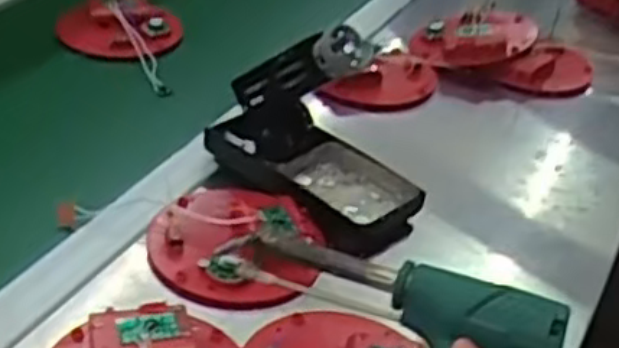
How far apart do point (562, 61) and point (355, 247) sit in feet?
1.234

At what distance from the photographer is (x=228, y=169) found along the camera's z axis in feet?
2.393

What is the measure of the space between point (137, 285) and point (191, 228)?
6.2 cm

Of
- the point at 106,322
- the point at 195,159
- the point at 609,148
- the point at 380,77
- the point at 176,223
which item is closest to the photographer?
the point at 106,322

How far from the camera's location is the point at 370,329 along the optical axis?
1.780 feet

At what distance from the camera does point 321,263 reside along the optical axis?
487 mm

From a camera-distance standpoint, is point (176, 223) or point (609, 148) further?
point (609, 148)

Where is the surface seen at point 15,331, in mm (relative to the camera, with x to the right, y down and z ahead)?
(-206, 110, 612)

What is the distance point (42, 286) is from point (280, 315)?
0.168m

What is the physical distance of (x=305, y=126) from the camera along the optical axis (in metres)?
0.726

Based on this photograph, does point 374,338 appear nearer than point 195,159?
Yes

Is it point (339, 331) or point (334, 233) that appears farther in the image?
point (334, 233)

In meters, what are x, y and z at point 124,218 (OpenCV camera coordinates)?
(-0.135, 0.032, 0.649)

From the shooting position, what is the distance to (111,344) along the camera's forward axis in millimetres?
511

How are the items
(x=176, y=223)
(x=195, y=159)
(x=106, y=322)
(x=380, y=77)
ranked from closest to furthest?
(x=106, y=322) < (x=176, y=223) < (x=195, y=159) < (x=380, y=77)

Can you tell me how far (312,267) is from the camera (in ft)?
1.615

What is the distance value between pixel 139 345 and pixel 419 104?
16.82 inches

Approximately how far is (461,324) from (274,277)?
0.359ft

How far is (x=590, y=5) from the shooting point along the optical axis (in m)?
1.100

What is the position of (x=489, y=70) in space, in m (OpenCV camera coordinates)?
(0.173, -0.099, 0.900)

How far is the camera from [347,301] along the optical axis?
486 mm

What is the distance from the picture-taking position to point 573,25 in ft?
3.588

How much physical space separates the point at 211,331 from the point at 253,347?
0.028 metres
